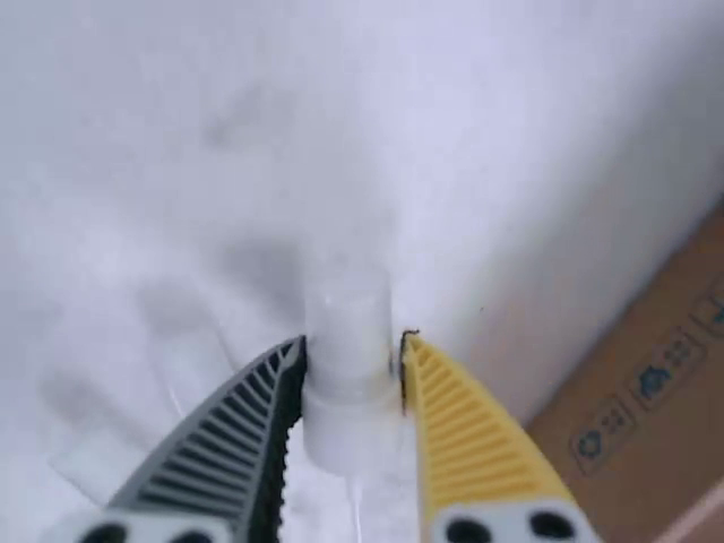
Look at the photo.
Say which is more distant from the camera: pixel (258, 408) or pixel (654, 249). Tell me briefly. pixel (654, 249)
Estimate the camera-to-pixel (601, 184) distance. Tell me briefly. That's 12.7 centimeters.
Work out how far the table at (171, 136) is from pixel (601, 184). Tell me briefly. Around 10.4 centimeters.
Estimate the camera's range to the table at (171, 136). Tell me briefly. Its depth is about 11.8 centimeters.
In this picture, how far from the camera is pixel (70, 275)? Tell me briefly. It's roughly 12.8 centimeters from the lens.
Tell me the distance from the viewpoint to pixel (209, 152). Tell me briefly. It's roughly 11.9 centimeters from the lens.
